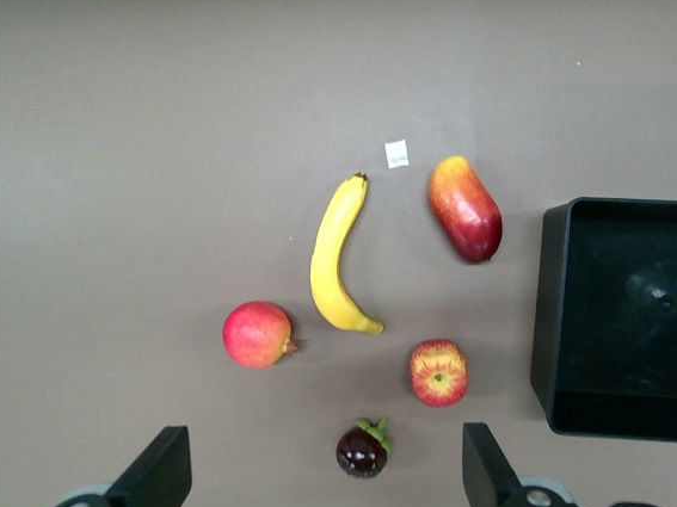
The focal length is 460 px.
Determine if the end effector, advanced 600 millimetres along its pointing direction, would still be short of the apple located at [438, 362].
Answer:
no
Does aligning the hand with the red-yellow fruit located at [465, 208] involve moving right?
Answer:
yes
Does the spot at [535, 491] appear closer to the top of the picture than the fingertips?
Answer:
No.
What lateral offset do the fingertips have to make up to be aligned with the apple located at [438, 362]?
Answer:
That's 9.7 centimetres to the right.
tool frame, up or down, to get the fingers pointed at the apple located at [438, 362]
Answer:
In the gripper's own frame, the vertical direction toward the apple located at [438, 362] is down.
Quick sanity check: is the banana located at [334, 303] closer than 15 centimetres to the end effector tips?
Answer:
no
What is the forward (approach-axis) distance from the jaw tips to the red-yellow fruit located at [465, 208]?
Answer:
33.9 centimetres ahead.
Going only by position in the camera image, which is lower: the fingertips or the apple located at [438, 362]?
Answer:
The fingertips are lower in the camera image.
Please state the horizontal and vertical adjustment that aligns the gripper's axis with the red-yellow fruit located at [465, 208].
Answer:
It's 12.4 centimetres to the right and 8.9 centimetres up.
